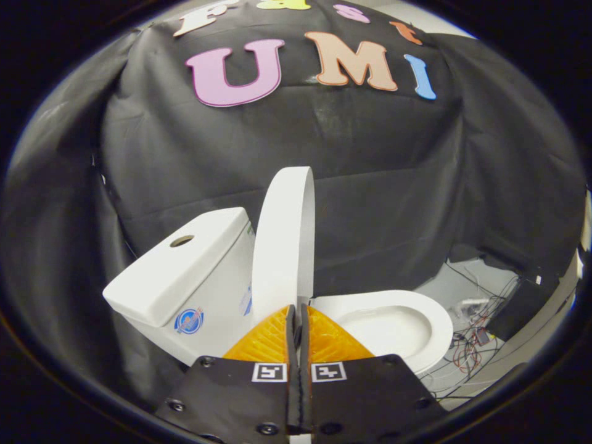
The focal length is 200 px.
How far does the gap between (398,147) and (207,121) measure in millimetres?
673

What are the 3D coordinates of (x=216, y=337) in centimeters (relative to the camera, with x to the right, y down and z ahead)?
(-12.4, 20.0, 24.5)

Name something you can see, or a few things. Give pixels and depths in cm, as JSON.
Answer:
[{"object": "white oval toilet seat", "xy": [439, 327], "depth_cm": 32.2}, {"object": "smooth white plastic toilet lid", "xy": [283, 240], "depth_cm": 14.3}, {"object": "glossy white ceramic cistern", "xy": [183, 271], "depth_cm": 22.0}]

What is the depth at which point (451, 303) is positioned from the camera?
723 millimetres

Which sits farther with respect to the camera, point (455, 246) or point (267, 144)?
point (455, 246)

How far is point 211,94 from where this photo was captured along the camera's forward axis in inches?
17.32

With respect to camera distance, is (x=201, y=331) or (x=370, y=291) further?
(x=370, y=291)

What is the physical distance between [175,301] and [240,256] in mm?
196

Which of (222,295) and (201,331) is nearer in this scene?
(201,331)

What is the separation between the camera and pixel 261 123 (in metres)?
0.52

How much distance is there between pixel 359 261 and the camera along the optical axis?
2.637 feet

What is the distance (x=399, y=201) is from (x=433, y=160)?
1.000ft

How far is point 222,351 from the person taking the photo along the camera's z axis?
0.24 m

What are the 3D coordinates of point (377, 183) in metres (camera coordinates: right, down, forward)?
(0.304, -0.168, 0.703)

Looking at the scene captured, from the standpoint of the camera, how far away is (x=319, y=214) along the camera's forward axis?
0.68 m

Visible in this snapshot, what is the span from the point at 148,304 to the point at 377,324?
0.56 m

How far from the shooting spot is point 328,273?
2.571ft

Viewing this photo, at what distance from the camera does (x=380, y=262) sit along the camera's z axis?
0.83 m
